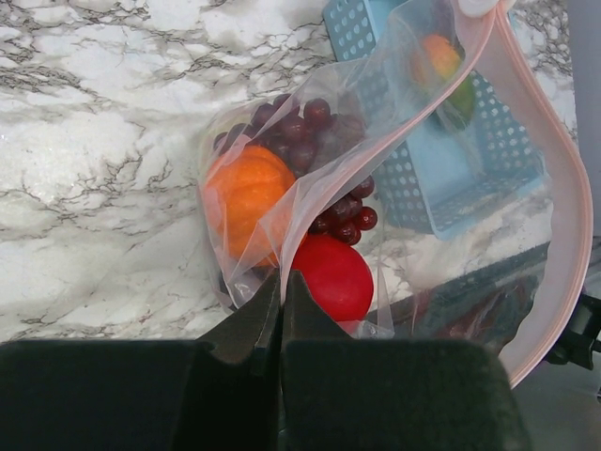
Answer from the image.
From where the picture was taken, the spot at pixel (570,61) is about 62.7 centimetres away.
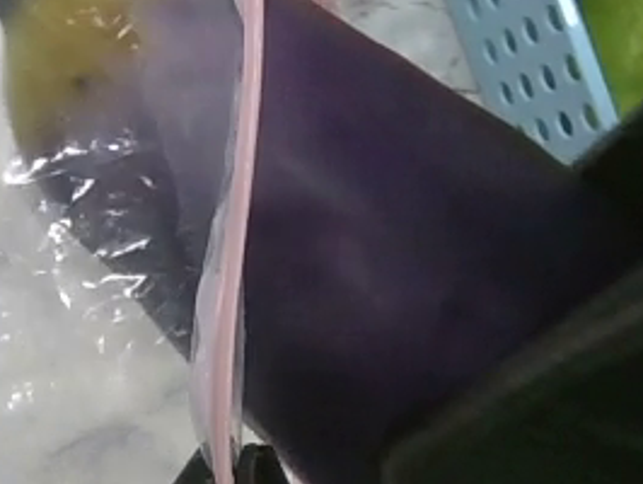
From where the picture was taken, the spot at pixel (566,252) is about 14.8 centimetres away.
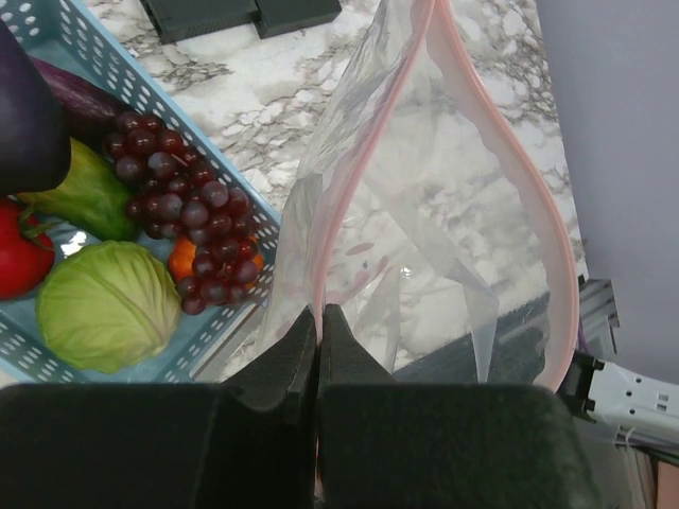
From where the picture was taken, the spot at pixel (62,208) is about 31.3 centimetres away.
